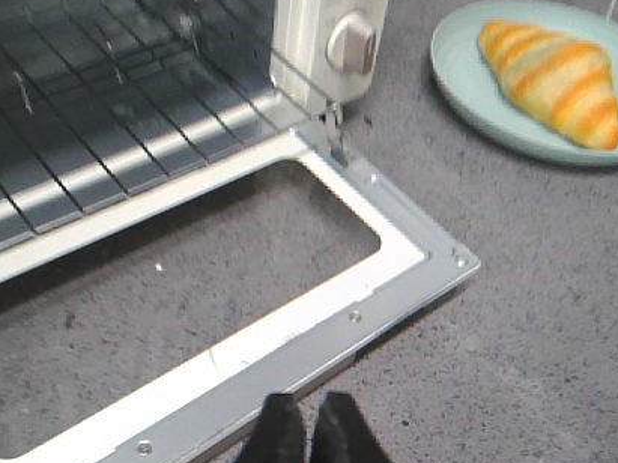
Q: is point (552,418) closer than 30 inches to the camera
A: yes
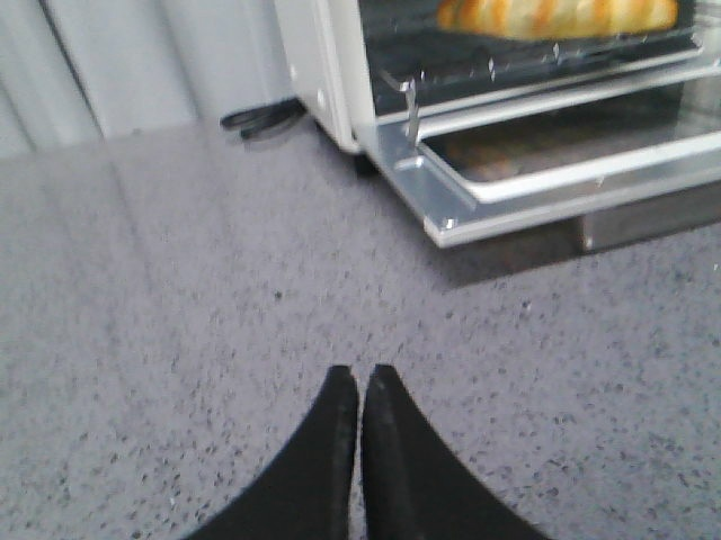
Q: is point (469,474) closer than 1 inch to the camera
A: no
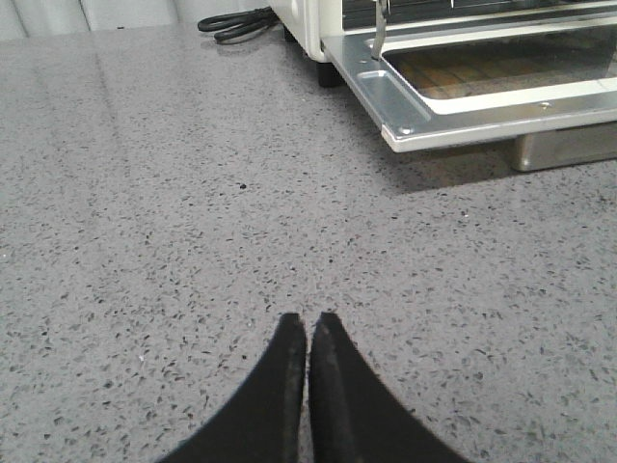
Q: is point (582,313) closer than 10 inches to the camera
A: yes
